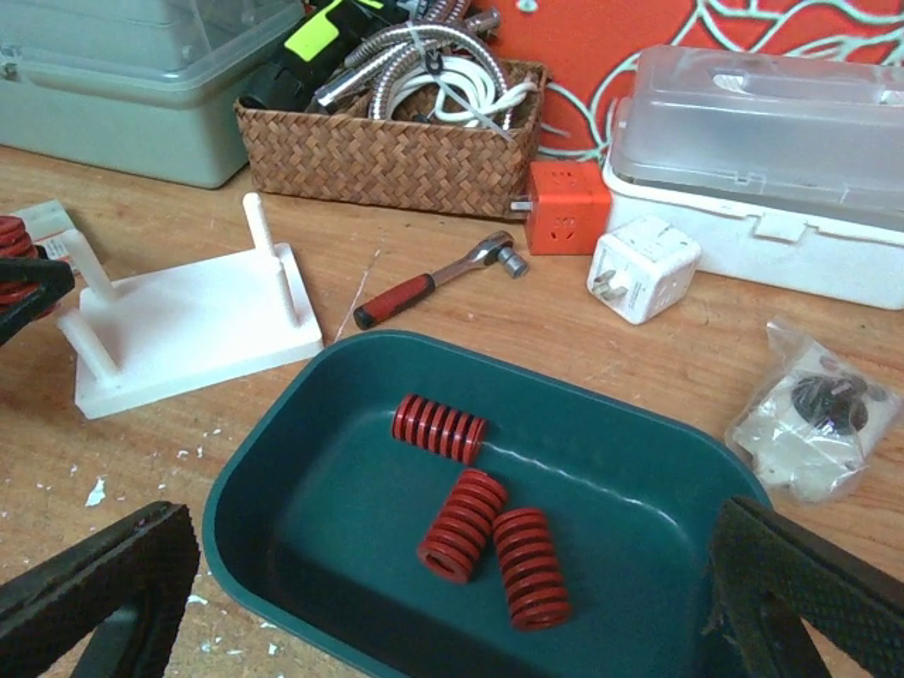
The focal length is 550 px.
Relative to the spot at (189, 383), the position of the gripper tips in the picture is lower.
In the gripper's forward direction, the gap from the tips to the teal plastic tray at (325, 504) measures 6.4 inches.
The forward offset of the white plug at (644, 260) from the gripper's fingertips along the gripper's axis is 11.8 inches.
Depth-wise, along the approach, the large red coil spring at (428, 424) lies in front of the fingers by 7.6 inches.
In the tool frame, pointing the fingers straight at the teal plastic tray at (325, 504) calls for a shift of 2.9 inches to the left and 6.0 inches down.
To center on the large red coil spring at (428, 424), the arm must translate left.
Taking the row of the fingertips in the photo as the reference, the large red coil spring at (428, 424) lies above it.
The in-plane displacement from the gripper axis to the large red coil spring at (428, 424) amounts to 0.6 inches to the left and 4.6 inches down.
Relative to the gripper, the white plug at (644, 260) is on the right.
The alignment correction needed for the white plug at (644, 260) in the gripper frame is 5.2 inches to the right and 2.1 inches down.
